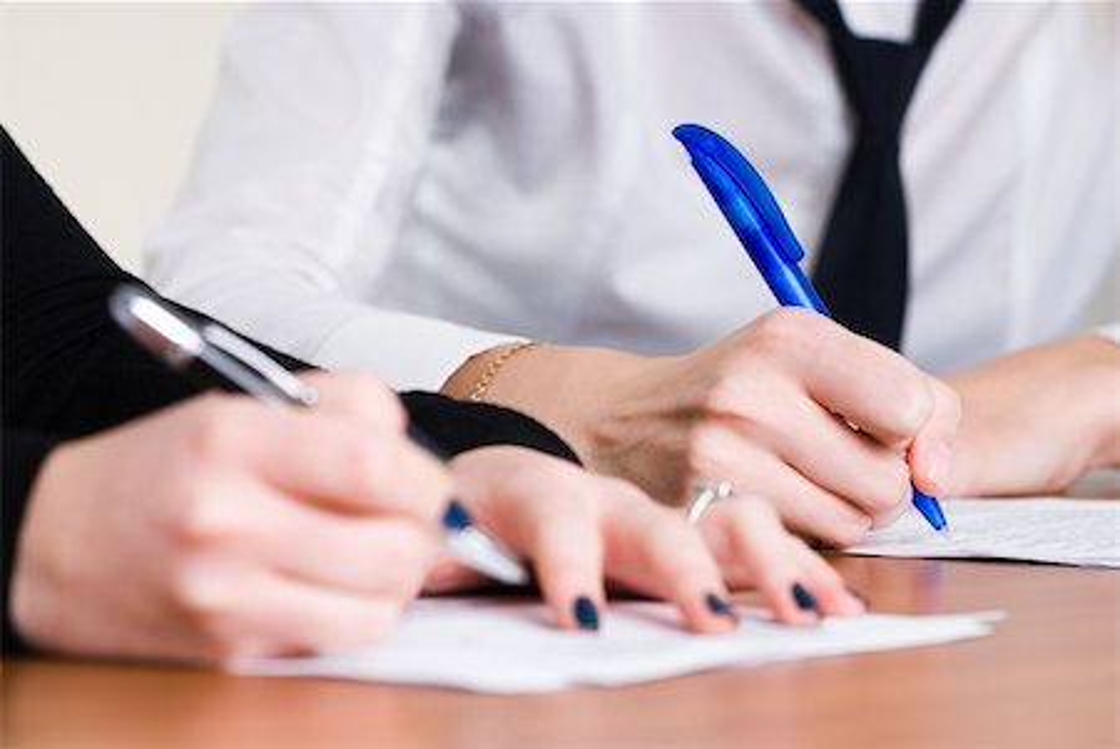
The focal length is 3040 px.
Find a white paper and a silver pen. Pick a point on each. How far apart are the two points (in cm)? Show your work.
White paper: at (596, 658), depth: about 77.8 cm
Silver pen: at (280, 389), depth: about 76.8 cm
Gap in the image plane: about 10.6 cm
Depth gap = 77.8 - 76.8 = 1.0 cm
Straight-line distance = sqrt(gap in the image plane^2 + depth gap^2) = sqrt(10.6^2 + 1.0^2) = 10.6 cm
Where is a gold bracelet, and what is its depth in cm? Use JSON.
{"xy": [496, 367], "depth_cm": 115.5}
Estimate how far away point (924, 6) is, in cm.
149.2
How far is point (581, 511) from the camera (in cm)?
82.3
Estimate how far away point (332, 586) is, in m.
0.754
